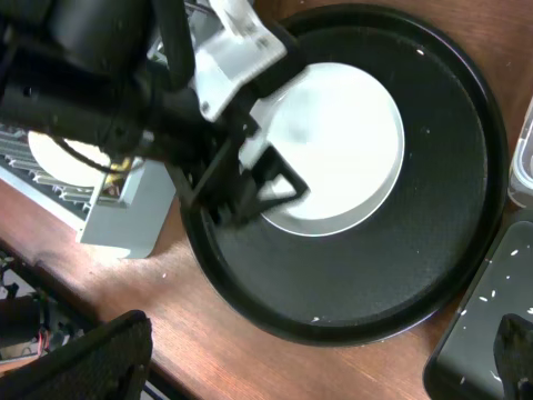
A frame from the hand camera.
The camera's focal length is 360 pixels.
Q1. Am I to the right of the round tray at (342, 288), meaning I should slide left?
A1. no

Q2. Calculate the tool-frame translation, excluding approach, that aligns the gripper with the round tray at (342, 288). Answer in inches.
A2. right: 0.8 inches, down: 6.7 inches

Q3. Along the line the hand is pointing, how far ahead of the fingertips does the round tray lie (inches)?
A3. 9.2 inches

